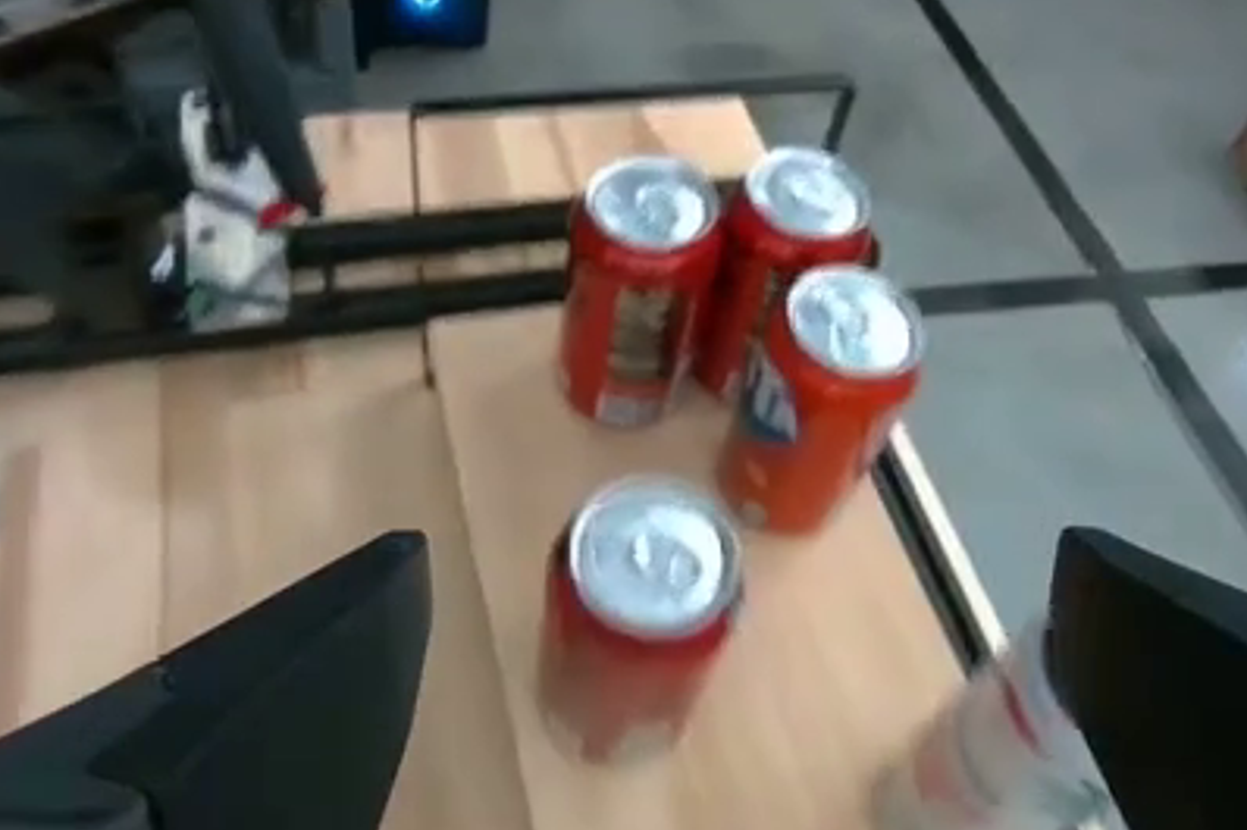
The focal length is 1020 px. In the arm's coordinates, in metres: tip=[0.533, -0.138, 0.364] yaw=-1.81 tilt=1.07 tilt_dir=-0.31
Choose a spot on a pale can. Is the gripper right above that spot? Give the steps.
Pale can: at (985, 765)
Spot straight below the gripper: below the image
Error right in the image ≈ 0.115 m
Error up in the image ≈ 0.062 m
Image right, in the arm's axes = (cos(yaw), sin(yaw)) = (cos(-1.81), sin(-1.81)) = (-0.237, -0.972)
Image up, in the arm's axes = (-sin(yaw), cos(yaw)) = (0.972, -0.237)
Move = error right × image right + error up × image up = 0.115 × (-0.237, -0.972) + 0.062 × (0.972, -0.237) = (0.033, -0.126) m
Target = tip + move = (0.533, -0.138) + (0.033, -0.126) = (0.566, -0.264) m
Length of the move = √(0.033² + (-0.126)²) = 0.130 m
Lined up (within 0.02 m)? 0.130 ≥ 0.02, so no
